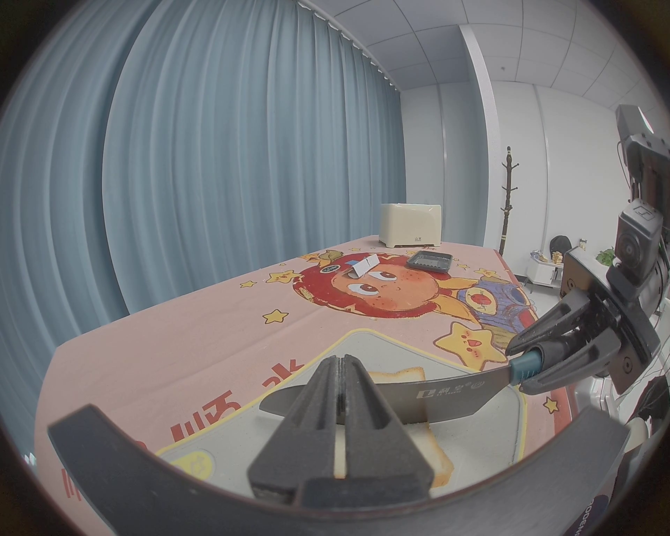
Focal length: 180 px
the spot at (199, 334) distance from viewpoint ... 20.6 cm
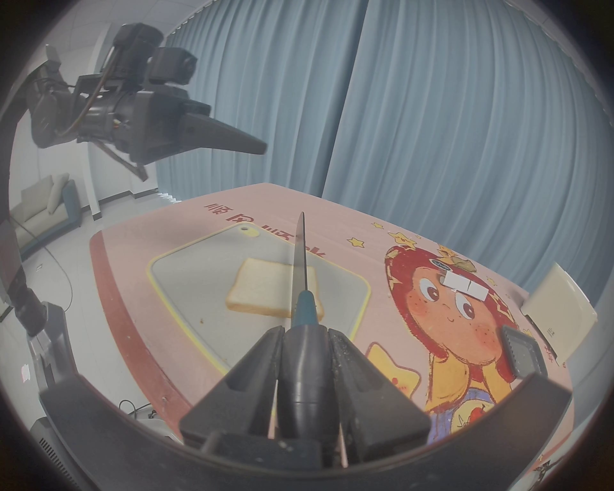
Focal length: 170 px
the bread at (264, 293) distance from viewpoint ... 16.8 cm
